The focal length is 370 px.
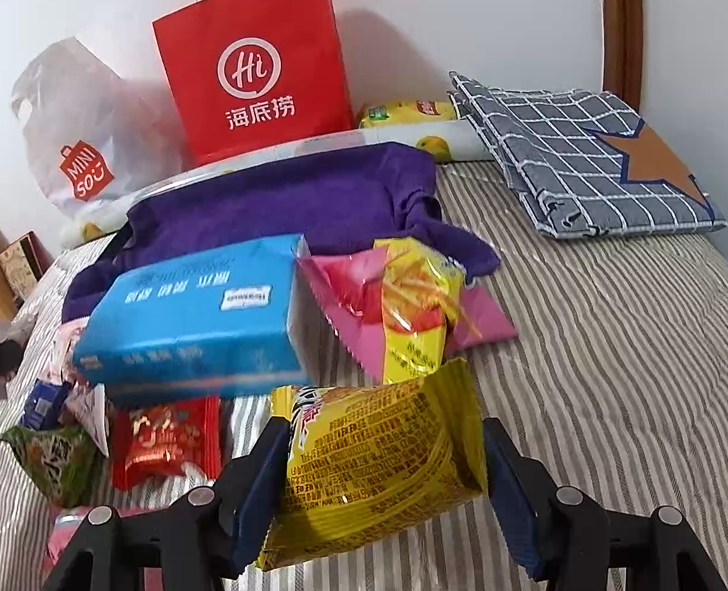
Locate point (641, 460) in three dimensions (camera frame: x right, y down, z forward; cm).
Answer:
(13.9, 8.0, 13.1)

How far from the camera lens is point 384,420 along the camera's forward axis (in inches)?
3.47

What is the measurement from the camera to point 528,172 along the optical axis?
28.5cm

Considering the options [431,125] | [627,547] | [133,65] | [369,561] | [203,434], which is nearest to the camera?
[627,547]

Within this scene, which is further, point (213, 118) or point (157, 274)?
point (213, 118)

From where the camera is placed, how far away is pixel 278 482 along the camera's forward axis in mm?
89

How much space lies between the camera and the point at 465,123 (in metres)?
0.405

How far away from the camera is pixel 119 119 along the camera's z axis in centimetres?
37.7

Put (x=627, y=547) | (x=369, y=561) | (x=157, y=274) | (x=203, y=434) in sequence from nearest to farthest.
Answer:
(x=627, y=547)
(x=369, y=561)
(x=203, y=434)
(x=157, y=274)

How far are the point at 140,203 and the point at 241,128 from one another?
0.162 meters

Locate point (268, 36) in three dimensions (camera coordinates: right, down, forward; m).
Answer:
(-0.117, -0.314, 0.350)

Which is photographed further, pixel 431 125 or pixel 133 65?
pixel 133 65

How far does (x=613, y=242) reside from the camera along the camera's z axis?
26.8 centimetres

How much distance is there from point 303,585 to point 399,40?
0.629 metres

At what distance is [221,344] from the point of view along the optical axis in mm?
168

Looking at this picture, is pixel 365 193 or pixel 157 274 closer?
pixel 157 274

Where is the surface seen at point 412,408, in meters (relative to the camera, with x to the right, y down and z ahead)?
(0.012, 0.028, 0.088)

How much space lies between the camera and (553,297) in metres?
0.226

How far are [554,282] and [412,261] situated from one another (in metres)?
0.127

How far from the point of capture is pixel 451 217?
32.1 cm

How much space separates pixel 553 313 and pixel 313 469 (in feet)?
0.624

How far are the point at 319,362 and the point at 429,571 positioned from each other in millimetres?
126

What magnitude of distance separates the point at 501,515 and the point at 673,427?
14.7 centimetres
